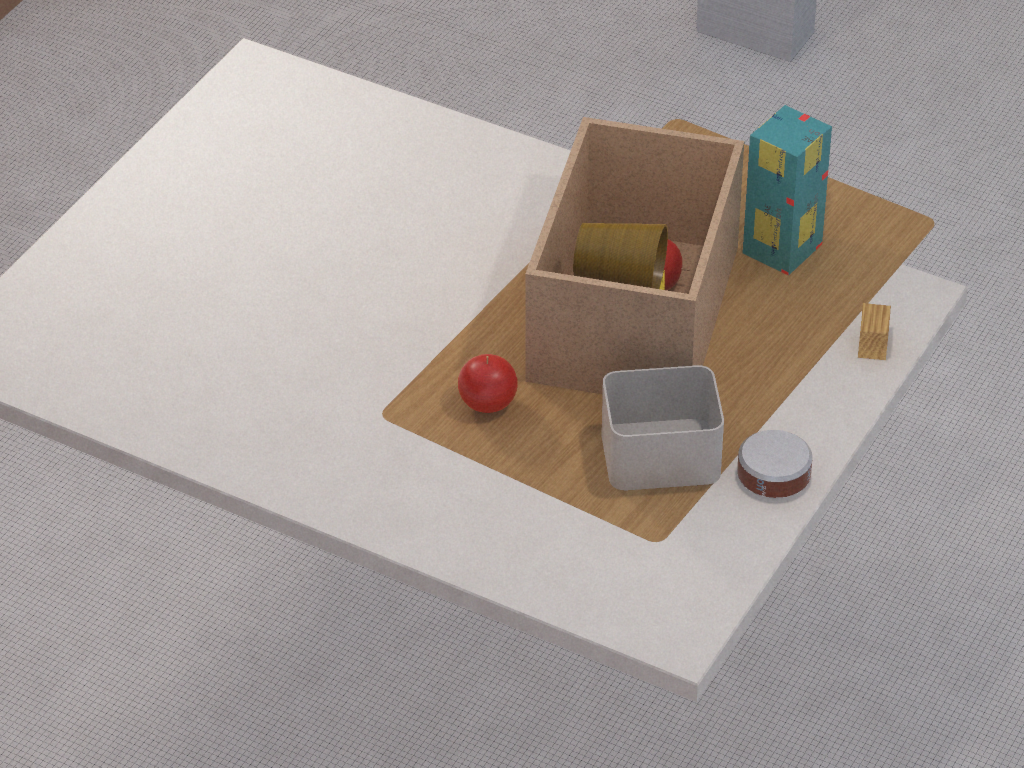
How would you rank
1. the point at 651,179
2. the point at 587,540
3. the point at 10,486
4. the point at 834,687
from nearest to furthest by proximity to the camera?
the point at 587,540 < the point at 651,179 < the point at 834,687 < the point at 10,486

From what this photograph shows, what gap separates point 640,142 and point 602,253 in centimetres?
22.0

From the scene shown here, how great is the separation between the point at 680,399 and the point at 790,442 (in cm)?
14.3

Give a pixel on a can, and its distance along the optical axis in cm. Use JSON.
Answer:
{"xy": [774, 464], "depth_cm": 361.0}

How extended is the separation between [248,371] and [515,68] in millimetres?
1826

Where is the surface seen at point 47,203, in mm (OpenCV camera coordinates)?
(-768, -299, 5230)

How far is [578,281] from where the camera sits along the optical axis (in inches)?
143.19

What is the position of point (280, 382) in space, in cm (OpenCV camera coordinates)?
(-27.5, -0.2, 376.3)

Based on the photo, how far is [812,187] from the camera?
384.6 centimetres

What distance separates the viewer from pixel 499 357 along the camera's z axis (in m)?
3.71

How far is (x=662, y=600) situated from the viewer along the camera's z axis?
3.50 metres

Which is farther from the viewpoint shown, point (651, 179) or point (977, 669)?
point (977, 669)

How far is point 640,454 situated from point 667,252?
341 mm

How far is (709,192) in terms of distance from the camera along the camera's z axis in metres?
3.88

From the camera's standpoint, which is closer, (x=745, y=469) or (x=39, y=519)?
(x=745, y=469)

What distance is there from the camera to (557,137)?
5354 millimetres

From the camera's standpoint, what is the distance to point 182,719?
4409 millimetres

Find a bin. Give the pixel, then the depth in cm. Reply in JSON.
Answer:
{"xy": [662, 427], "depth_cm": 370.1}

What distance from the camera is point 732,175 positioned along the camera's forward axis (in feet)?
12.39
